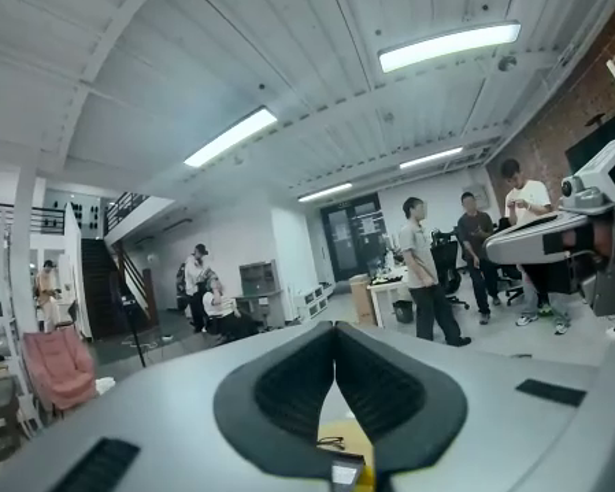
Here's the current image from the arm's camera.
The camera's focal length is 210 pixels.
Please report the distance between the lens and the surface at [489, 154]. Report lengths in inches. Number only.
137.1

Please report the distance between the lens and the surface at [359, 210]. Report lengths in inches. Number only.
193.3

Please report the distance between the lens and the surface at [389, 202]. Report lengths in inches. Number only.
186.6

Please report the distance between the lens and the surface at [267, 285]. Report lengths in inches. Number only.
161.0

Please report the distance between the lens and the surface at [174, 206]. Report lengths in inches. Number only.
151.3

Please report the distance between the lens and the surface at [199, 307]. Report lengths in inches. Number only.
128.8

